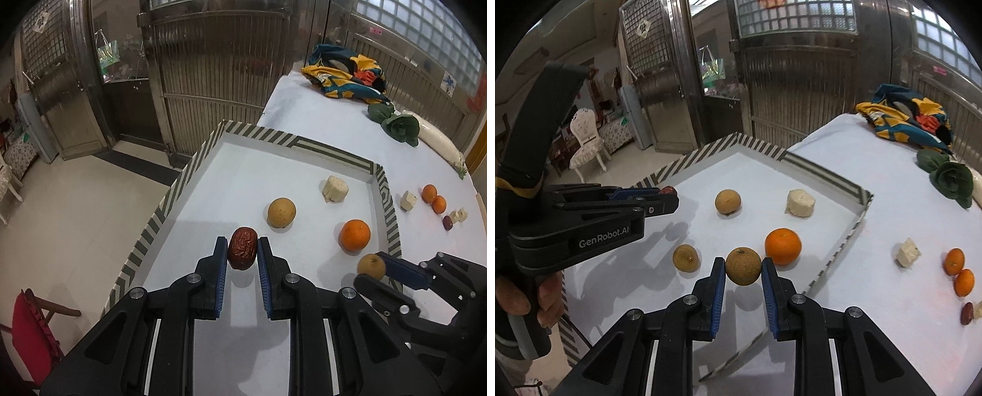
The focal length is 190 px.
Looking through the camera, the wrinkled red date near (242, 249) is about 11.5 cm away.
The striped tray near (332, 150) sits 21.1 cm from the camera.
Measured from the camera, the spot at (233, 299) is 13.8 cm away.
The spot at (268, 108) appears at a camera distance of 36.9 cm.
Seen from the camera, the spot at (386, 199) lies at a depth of 17.4 cm.
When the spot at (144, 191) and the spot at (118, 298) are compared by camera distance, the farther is the spot at (144, 191).
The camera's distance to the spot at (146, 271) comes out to 14.0 cm.
